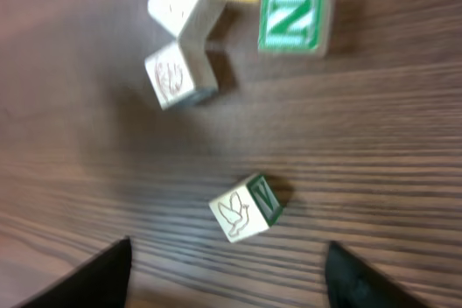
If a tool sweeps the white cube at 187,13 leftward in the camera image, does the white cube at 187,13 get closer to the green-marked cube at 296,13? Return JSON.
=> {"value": "no"}
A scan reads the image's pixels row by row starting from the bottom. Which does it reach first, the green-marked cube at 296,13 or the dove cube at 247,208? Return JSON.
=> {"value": "the dove cube"}
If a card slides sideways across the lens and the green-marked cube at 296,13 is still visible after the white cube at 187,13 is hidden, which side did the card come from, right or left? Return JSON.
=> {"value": "left"}
